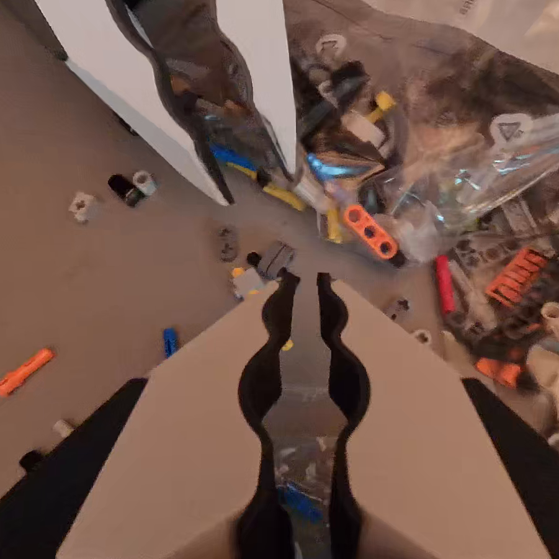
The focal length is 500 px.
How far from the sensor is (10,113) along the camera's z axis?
0.267 metres

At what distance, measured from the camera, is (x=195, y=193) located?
0.228 metres

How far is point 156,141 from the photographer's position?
0.177 m

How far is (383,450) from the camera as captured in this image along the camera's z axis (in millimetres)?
76

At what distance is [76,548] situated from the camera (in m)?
0.063

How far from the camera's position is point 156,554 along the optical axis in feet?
0.202
